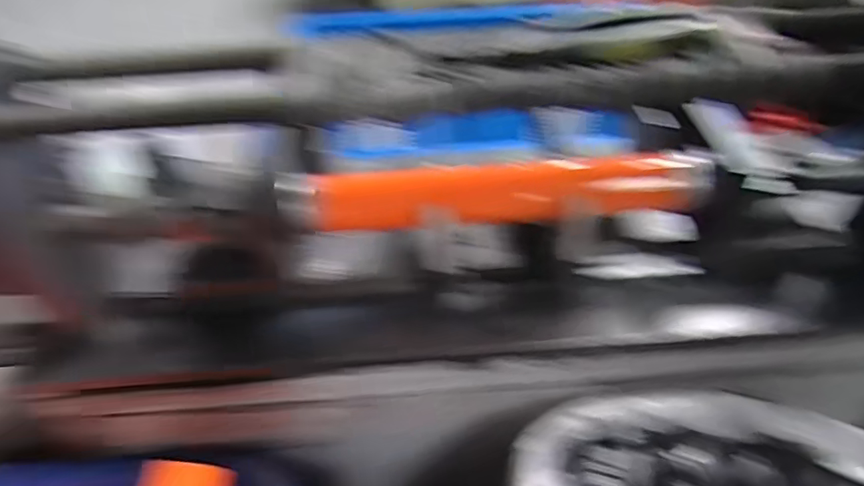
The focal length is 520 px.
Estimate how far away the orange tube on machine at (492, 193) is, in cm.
49.4
